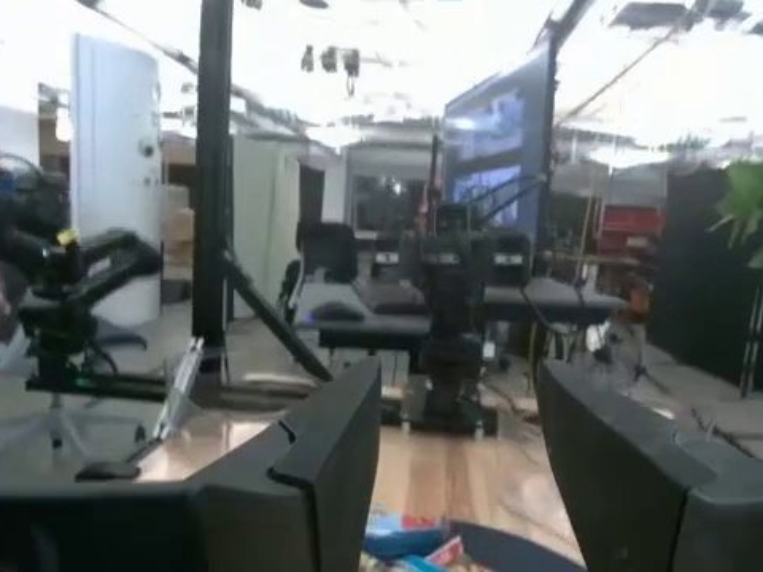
How far must the fingertips go to be at the bars at <410, 539>? Roughly is fine.

Distance from the claw tips to the bars at <410, 539> is estimated at 41 centimeters.

